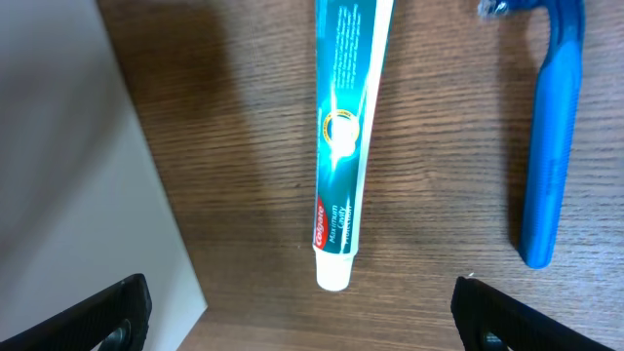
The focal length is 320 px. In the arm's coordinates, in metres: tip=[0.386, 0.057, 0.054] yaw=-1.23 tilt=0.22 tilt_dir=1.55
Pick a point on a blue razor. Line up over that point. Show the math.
Blue razor: pixel (558, 87)
Spot straight below the gripper: (329, 223)
Gap right in the image ≈ 0.074 m
Gap up in the image ≈ 0.056 m
Image right, in the arm's axes = (cos(yaw), sin(yaw)) = (cos(-1.23), sin(-1.23)) = (0.334, -0.942)
Image up, in the arm's axes = (-sin(yaw), cos(yaw)) = (0.942, 0.334)
Move = gap right × image right + gap up × image up = 0.074 × (0.334, -0.942) + 0.056 × (0.942, 0.334) = (0.077, -0.051) m
Target = tip + move = (0.386, 0.057) + (0.077, -0.051) = (0.463, 0.006) m
Length of the move = √(0.077² + (-0.051)²) = 0.092 m
Lined up to begin with (within 0.02 m)? 0.092 ≥ 0.02, so no
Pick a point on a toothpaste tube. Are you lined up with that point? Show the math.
Toothpaste tube: pixel (352, 19)
Spot straight below the gripper: (329, 223)
Gap right in the image ≈ 0.006 m
Gap up in the image ≈ 0.079 m
Image right, in the arm's axes = (cos(yaw), sin(yaw)) = (cos(-1.23), sin(-1.23)) = (0.334, -0.942)
Image up, in the arm's axes = (-sin(yaw), cos(yaw)) = (0.942, 0.334)
Move = gap right × image right + gap up × image up = 0.006 × (0.334, -0.942) + 0.079 × (0.942, 0.334) = (0.076, 0.021) m
Target = tip + move = (0.386, 0.057) + (0.076, 0.021) = (0.462, 0.078) m
Length of the move = √(0.076² + 0.021²) = 0.079 m
Lined up (within 0.02 m)? 0.079 ≥ 0.02, so no
